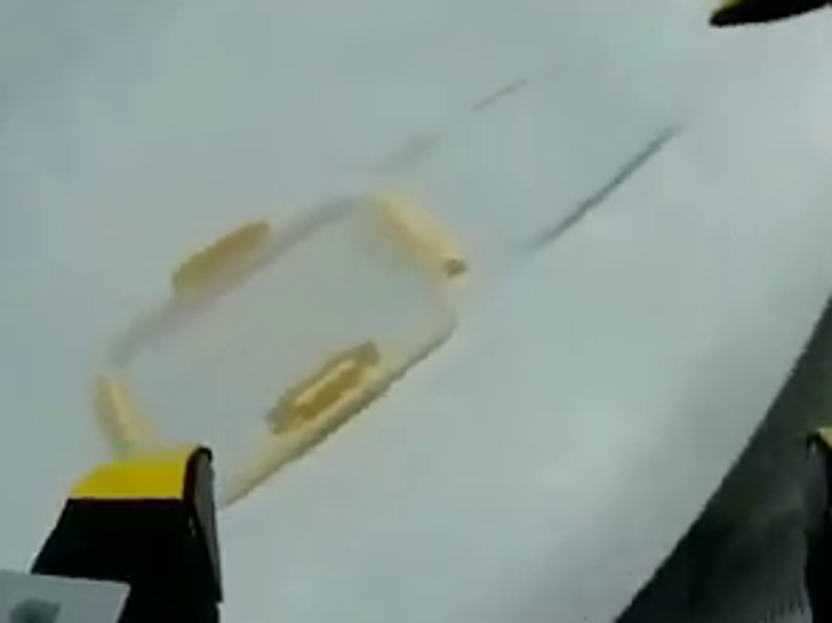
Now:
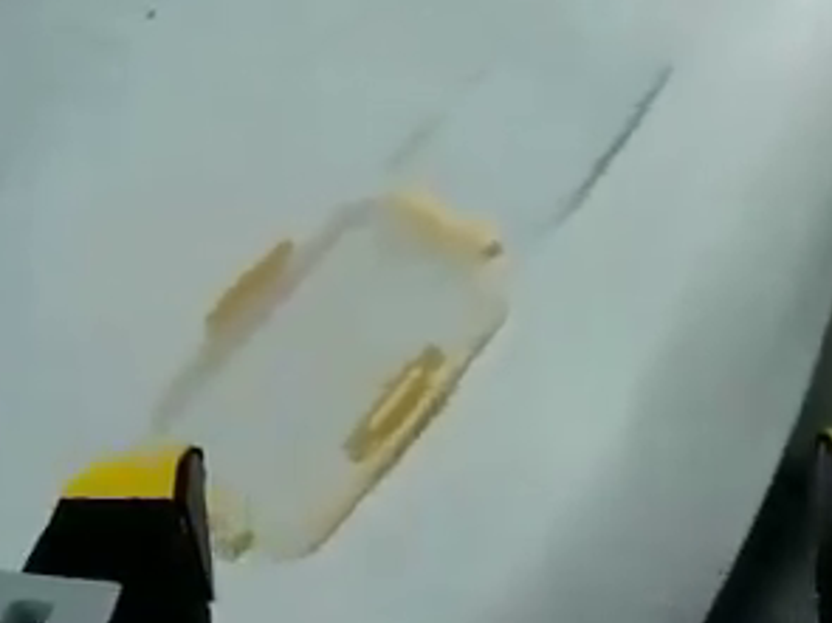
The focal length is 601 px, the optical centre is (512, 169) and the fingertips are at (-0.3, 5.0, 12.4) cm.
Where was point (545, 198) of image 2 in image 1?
[528, 227]
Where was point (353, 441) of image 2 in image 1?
[276, 414]
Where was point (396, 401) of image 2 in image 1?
[324, 386]
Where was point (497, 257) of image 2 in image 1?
[461, 275]
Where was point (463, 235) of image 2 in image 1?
[428, 247]
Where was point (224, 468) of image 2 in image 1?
[154, 411]
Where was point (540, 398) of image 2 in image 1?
[467, 414]
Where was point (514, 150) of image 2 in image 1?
[506, 178]
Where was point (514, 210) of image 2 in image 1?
[494, 232]
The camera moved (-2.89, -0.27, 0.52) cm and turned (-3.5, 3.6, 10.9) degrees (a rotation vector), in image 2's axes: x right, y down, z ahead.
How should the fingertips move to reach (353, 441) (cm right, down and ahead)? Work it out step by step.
Same point in image 1: (276, 414)
Lens distortion: too large to triangulate
Depth by eye ~ 21.4 cm
Right of the camera ~ -6.3 cm
Down from the camera ~ 10.7 cm
From the fingertips = (right, down, depth) - fingertips = (-6.3, 10.7, 21.4) - (-0.3, 5.0, 12.4) = (-6.0, 5.7, 9.0) cm
Between the fingers? no
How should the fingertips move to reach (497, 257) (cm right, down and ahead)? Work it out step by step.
Same point in image 1: (461, 275)
Lens distortion: small
With the camera's turn undone = (461, 275) rotated by (3.5, -3.6, -10.9) degrees = (441, 250)
Disparity in x = 441 - 497 = -56 px
Pixels from centre = 441 - 512 = -71 px
Depth = (focal length * move right - pixels from centre * move ahead) / disparity = (601 * (-2.89) - (-71) * 0.52) / (-56) = (-1736.89 - (-36.92)) / (-56) = -1699.97 / (-56) = 30.4 cm
Right of the camera = (x - centre x) * depth / focal length = (497 - 512) * 30.4 / 601 = -0.8 cm
Down from the camera = (y - centre y) * depth / focal length = (257 - 169) * 30.4 / 601 = 4.5 cm
From the fingertips = (right, down, depth) - fingertips = (-0.8, 4.5, 30.4) - (-0.3, 5.0, 12.4) = (-0.5, -0.5, 18.0) cm
Between the fingers? no
